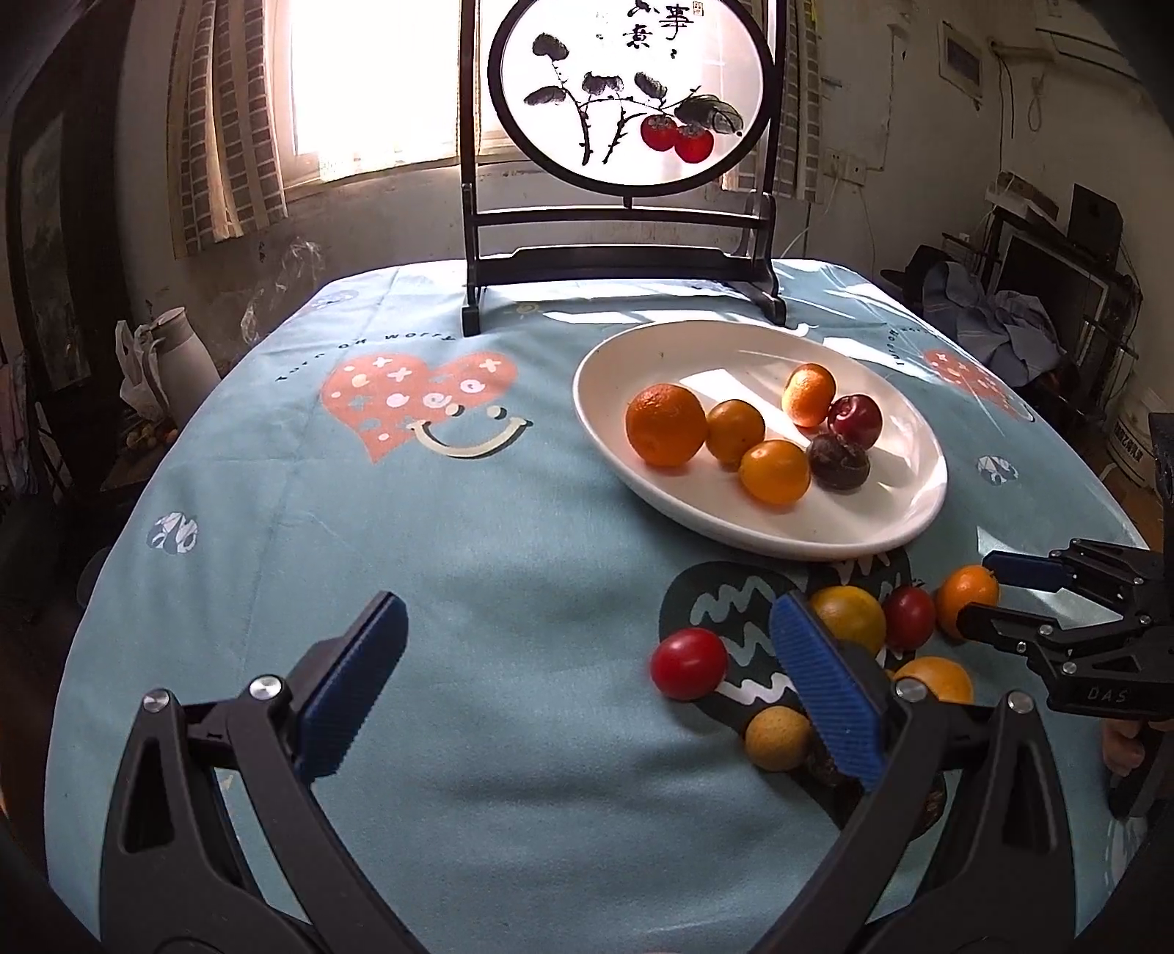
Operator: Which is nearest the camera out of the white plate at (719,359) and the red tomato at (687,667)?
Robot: The red tomato.
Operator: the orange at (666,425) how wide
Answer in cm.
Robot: 4 centimetres.
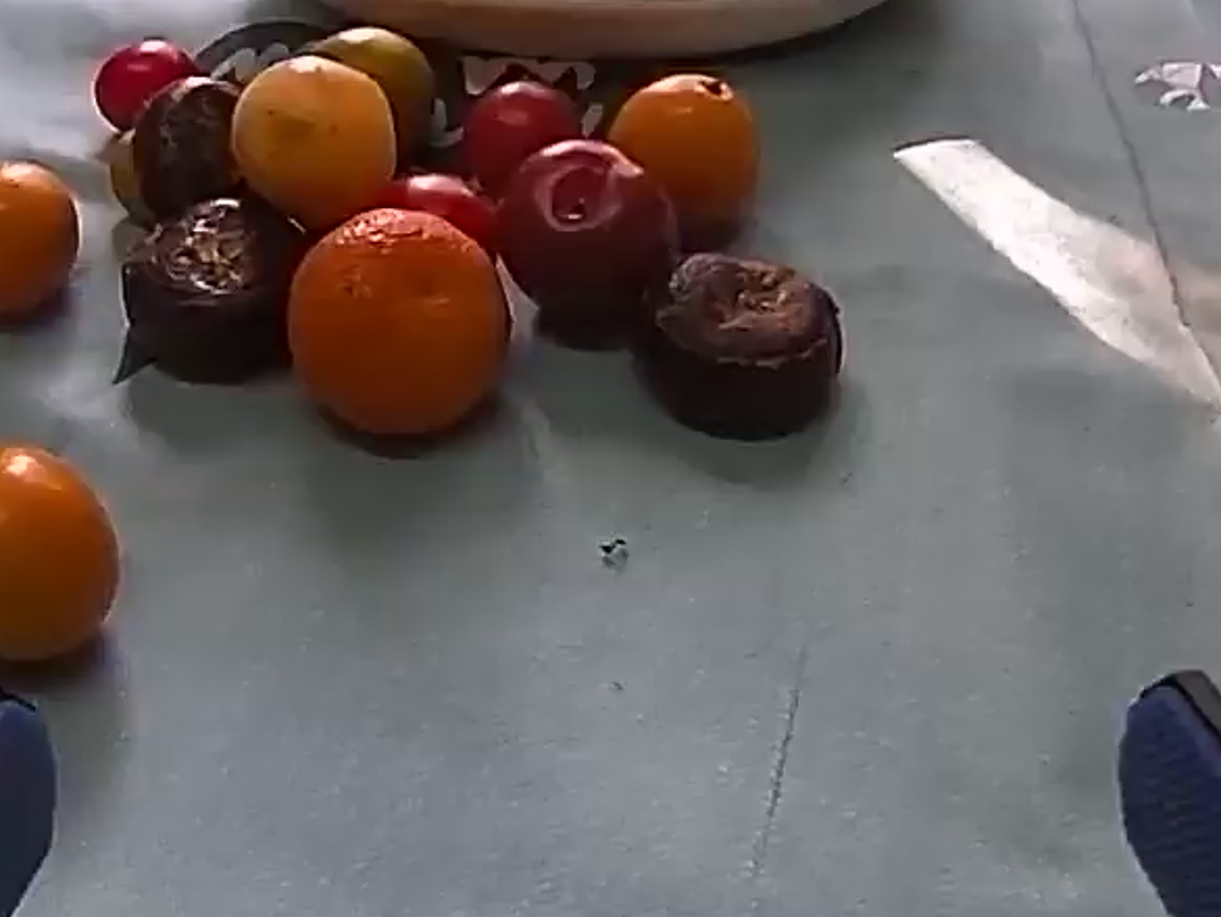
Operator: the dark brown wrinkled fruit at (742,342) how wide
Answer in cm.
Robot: 4 centimetres.
